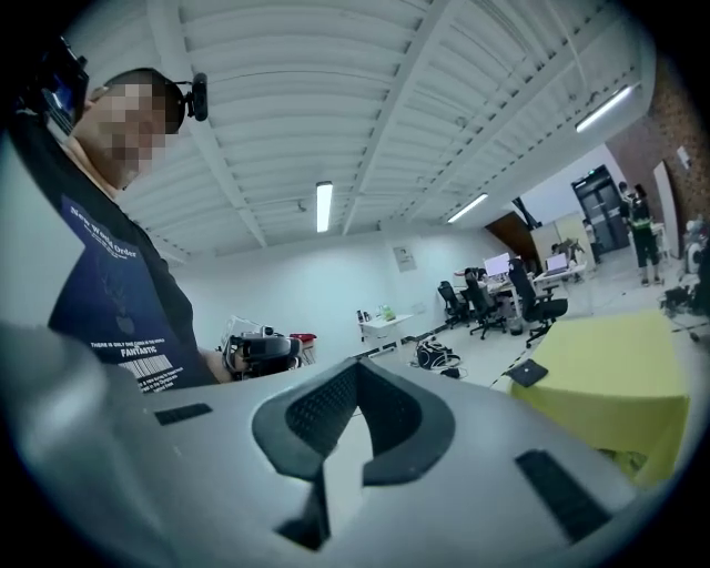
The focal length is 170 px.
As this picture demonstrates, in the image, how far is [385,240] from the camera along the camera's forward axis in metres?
3.803

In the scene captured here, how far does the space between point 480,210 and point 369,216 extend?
3.106m

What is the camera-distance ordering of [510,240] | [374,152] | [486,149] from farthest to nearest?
[510,240]
[486,149]
[374,152]

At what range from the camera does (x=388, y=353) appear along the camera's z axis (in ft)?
10.420

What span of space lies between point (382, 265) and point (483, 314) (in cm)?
220.6

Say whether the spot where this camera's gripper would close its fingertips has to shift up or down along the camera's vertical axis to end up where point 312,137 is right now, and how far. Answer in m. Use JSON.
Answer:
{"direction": "up", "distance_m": 1.586}

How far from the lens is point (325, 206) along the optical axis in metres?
2.145

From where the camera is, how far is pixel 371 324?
272.5 centimetres

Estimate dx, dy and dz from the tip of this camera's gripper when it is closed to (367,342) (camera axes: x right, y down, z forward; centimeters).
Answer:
(21.5, 124.8, 320.4)

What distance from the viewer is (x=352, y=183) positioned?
2397mm

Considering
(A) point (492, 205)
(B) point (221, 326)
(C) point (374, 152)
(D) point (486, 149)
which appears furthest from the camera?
(A) point (492, 205)

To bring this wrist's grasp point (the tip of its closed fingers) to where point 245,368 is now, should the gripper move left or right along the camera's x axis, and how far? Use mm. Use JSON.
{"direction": "left", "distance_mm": 174}

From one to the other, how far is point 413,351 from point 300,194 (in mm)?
3258

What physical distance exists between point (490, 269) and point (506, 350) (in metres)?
1.944

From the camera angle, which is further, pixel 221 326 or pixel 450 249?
pixel 450 249

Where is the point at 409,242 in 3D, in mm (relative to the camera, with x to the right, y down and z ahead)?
(1263, -884, 3903)

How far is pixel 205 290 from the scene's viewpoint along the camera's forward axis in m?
2.768

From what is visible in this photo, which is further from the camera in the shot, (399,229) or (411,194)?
(399,229)

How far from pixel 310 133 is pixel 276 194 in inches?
42.41

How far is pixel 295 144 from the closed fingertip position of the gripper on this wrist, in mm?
2170

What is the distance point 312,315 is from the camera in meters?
3.177

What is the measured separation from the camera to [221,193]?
5.761 ft

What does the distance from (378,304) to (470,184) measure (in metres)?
3.315

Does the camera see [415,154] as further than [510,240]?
No

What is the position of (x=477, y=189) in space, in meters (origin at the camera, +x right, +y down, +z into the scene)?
(2.793, -2.093, 3.140)

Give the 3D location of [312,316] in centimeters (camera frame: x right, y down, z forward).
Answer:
(-88.6, 74.1, 317.5)

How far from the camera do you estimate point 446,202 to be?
11.793 ft
